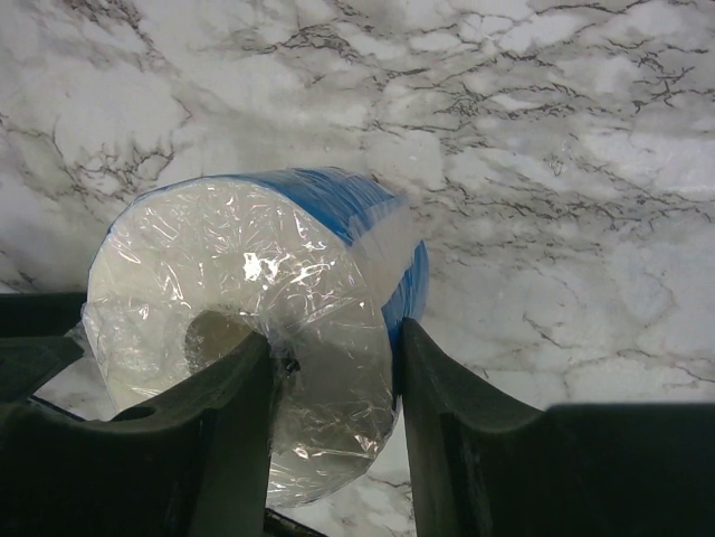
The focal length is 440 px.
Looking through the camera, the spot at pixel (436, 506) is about 6.7 cm away.
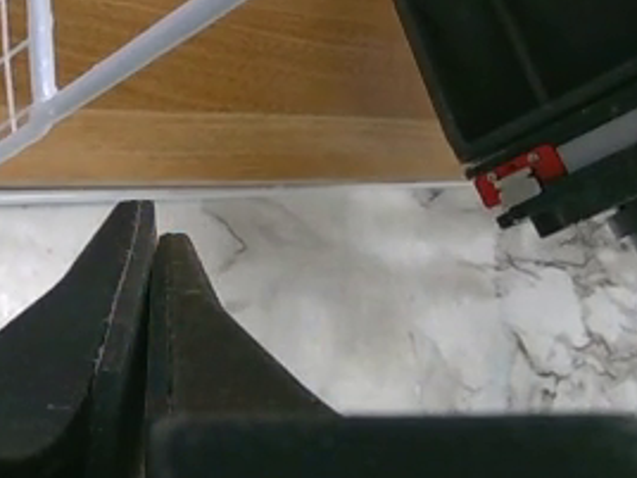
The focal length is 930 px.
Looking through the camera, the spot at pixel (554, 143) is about 21.4 cm away.
